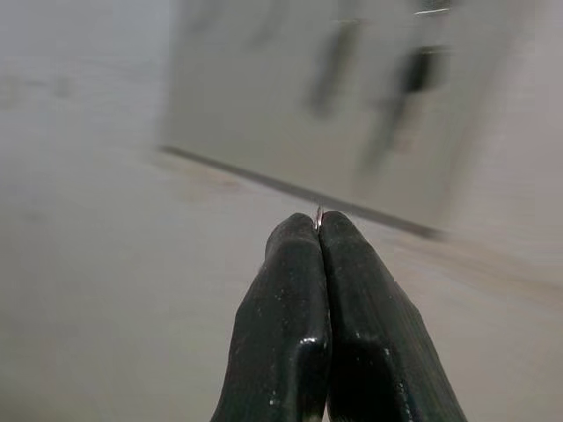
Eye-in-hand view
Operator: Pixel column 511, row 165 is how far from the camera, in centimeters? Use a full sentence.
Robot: The camera sees pixel column 511, row 165 at a depth of 26.9 cm.
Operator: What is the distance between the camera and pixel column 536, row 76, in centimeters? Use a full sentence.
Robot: Relative to the camera, pixel column 536, row 76 sits at a depth of 25.2 cm.
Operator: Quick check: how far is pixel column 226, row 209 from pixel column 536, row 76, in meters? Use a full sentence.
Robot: The vector from pixel column 226, row 209 to pixel column 536, row 76 has a length of 0.286 m.
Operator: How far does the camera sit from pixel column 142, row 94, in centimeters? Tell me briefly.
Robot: The depth of pixel column 142, row 94 is 37.7 cm.
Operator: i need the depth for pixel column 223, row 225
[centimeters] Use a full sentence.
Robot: The distance from the camera to pixel column 223, row 225 is 37.7 cm.
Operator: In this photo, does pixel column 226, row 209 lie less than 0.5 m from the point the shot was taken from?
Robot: yes
